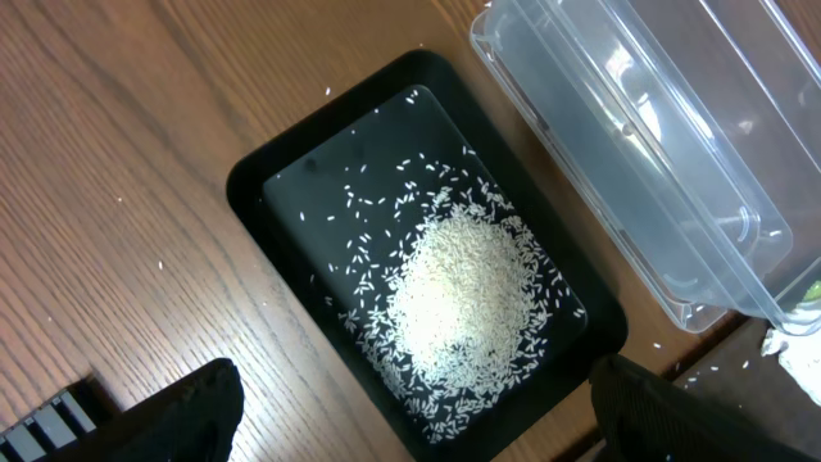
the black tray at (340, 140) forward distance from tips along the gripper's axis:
0.255 m
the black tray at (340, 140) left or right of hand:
left
